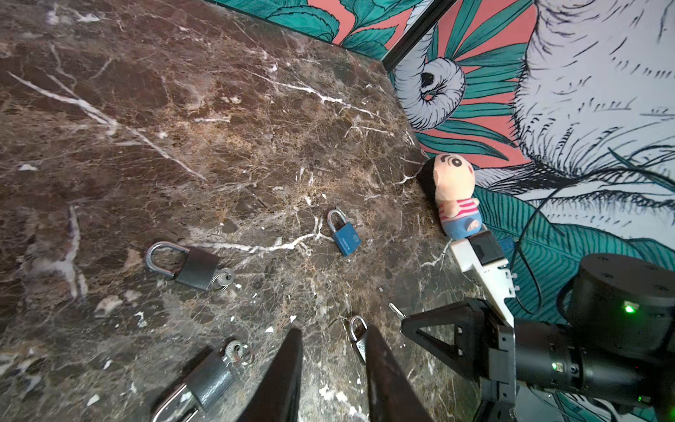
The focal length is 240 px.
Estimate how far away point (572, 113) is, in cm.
45.2
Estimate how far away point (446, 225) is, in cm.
49.5
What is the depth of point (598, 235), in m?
0.451
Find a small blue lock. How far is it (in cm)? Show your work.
Pixel: (345, 236)
Edges: (330, 210), (353, 250)
Size in pixels = sqrt((353 - 330)^2 + (250 - 210)^2) = 46 px
Real size: about 6.5 cm
Distance = focal length * real size / size in pixels = 240 * 6.5 / 46 = 33.9 cm
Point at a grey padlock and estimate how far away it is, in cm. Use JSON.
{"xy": [357, 317], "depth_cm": 31.6}
